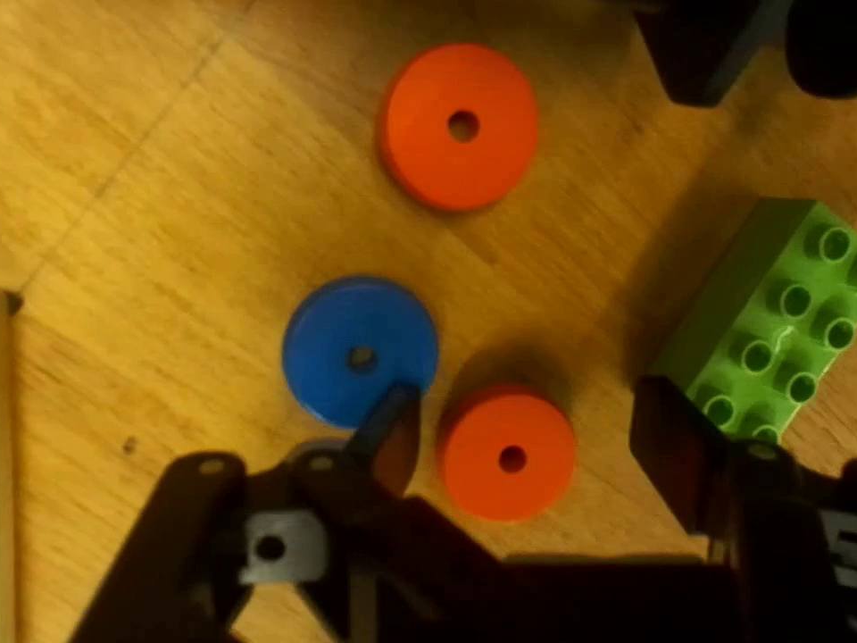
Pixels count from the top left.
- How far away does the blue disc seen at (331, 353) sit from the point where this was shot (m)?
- Looks like 0.151 metres.
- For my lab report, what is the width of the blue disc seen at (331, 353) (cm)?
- 3.7 centimetres, roughly.
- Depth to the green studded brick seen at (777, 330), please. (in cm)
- Roughly 15.3 centimetres.
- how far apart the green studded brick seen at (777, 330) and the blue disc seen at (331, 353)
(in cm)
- The distance is about 10.4 centimetres.
